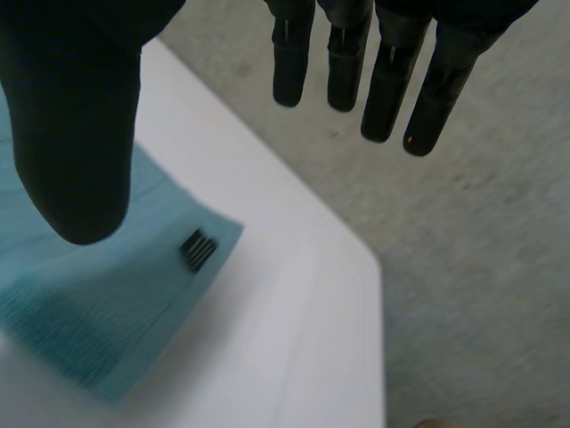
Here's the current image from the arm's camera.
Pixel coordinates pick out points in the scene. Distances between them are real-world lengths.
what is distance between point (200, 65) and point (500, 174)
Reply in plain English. ~56.7 cm
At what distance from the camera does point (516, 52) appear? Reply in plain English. Approximately 52.0 cm.
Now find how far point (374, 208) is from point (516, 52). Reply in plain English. Looks like 32.8 cm.
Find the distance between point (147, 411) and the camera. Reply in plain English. Approximately 21.4 cm.
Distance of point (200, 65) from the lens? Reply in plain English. Estimated at 65.9 cm.
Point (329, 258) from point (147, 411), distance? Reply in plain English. Roughly 36.4 cm in a straight line.
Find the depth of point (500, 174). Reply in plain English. The camera is 58.8 cm from point (500, 174).
